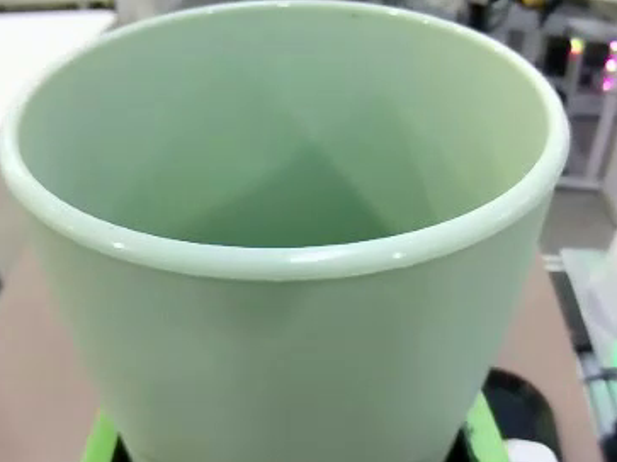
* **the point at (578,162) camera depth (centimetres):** 257.7
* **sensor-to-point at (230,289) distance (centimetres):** 5.8
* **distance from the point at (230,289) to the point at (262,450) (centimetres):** 3.1
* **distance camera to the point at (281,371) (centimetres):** 6.6
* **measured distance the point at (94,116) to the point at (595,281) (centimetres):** 85.7
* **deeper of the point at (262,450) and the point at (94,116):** point at (94,116)
